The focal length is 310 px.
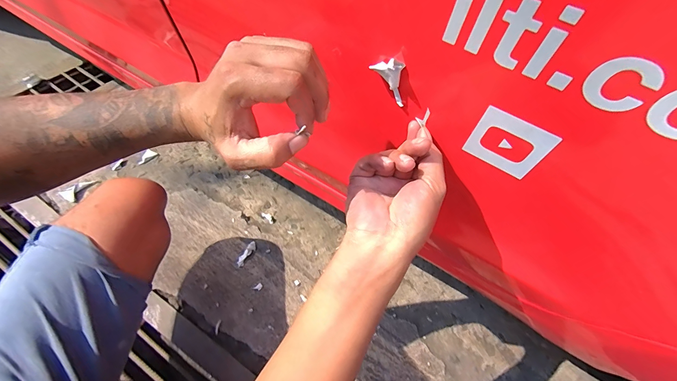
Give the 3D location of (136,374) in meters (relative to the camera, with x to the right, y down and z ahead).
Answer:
(-0.386, 0.353, 0.597)

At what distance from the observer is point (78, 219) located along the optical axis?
17.56 inches

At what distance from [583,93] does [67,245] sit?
1.878ft

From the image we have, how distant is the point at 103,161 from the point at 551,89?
341 millimetres

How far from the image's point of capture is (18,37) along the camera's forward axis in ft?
3.426

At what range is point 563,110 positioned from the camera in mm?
204

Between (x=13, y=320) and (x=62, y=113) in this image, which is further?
(x=13, y=320)

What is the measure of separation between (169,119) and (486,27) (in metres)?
0.234

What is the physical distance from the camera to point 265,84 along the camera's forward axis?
0.191m

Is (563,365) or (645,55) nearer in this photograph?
(645,55)

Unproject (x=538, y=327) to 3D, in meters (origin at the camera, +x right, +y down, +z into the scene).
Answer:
(0.279, 0.192, 0.436)

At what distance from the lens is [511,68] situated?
0.666ft

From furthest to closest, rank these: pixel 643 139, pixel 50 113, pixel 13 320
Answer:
pixel 13 320 → pixel 50 113 → pixel 643 139

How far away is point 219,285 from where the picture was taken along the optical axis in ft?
2.178

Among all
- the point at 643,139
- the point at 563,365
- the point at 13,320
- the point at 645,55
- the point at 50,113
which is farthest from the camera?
the point at 563,365

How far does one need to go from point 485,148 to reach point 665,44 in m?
0.118

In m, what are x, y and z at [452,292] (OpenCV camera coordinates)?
(0.254, 0.227, 0.697)

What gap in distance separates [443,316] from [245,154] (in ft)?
2.005

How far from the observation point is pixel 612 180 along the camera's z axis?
22.6 cm

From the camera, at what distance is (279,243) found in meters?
0.723

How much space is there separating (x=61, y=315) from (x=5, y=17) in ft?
4.255

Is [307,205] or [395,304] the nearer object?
[395,304]

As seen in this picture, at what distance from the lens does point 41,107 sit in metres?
0.235
